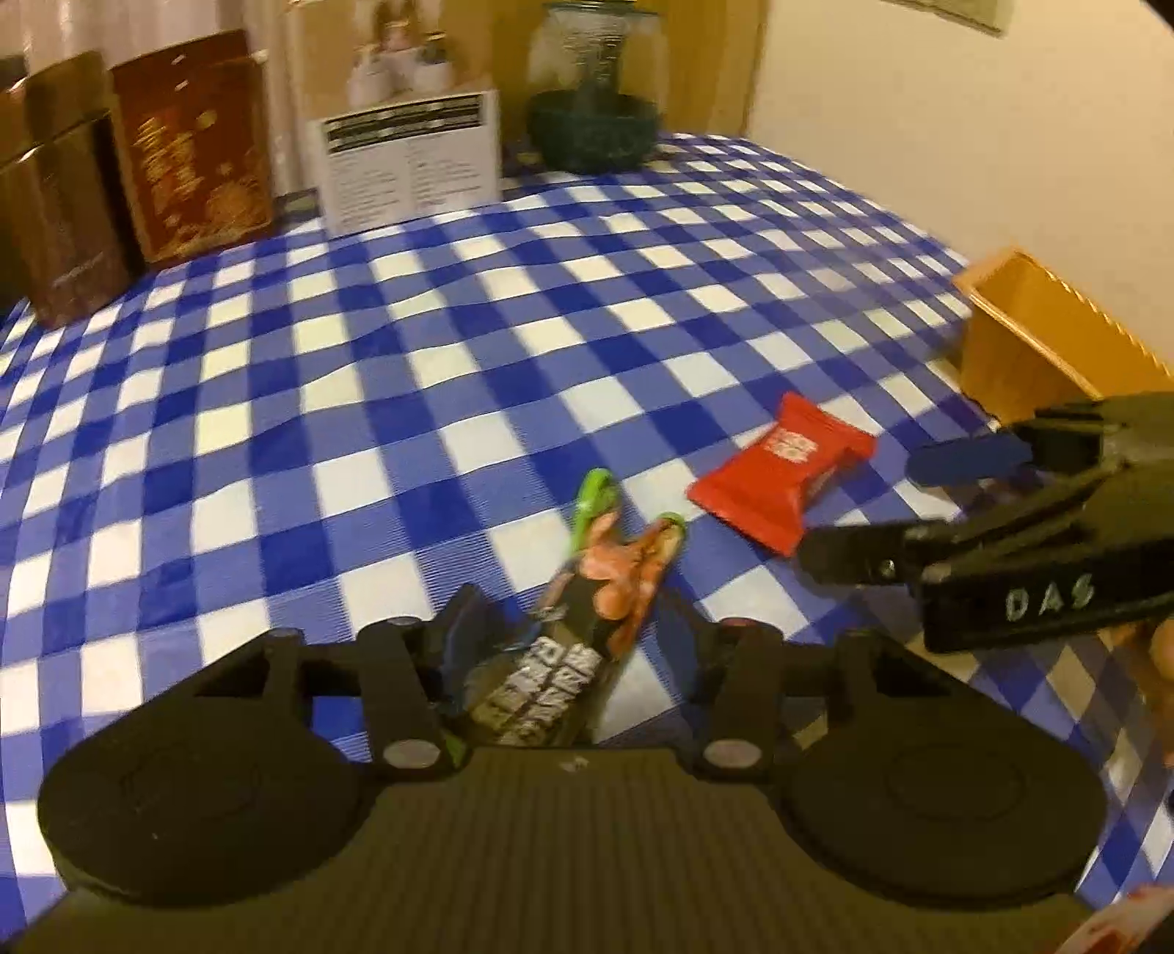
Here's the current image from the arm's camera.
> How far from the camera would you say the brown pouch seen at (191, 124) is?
Approx. 24.8 centimeters.
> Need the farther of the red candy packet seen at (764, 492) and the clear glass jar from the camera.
The clear glass jar.
